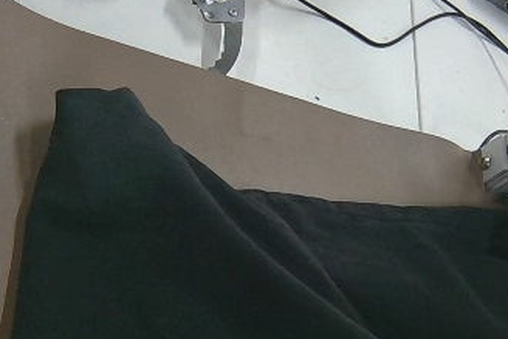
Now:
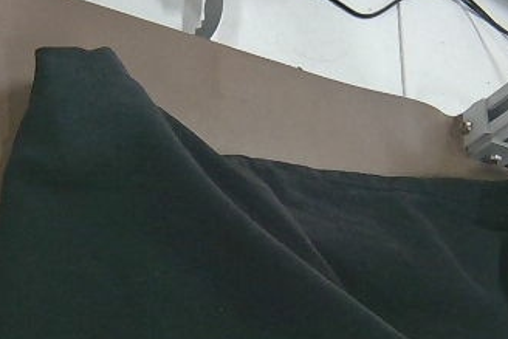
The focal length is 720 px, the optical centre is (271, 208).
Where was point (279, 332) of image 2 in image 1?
out of view
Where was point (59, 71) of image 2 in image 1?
[79, 113]
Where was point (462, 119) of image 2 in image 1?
[480, 155]
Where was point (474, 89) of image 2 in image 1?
[489, 116]
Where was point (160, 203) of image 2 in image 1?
[184, 242]
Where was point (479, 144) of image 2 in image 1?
[498, 180]
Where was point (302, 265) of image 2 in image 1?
[324, 303]
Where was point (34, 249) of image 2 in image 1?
[61, 289]
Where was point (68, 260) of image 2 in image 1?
[94, 299]
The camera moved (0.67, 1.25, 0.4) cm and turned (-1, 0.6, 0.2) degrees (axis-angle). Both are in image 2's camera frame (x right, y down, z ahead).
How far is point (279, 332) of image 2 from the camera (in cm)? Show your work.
Match in image 1: out of view, so can't triangulate
Estimated depth ≈ 33.8 cm
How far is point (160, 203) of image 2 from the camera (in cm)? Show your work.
Match in image 1: (184, 242)
Lens distortion: small
With the camera's turn undone = (184, 242) rotated by (1, -0.6, -0.2) degrees = (176, 230)
Shift in y = 230 − 203 = 27 px
Pixels from centre = 230 − 208 = 22 px
Depth = (focal length × move down − pixels from centre × move ahead) / shift = (720 × 1.25 − 22 × 0.4) / 27 = (900 − 8.8) / 27 = 891.2 / 27 = 33.0 cm
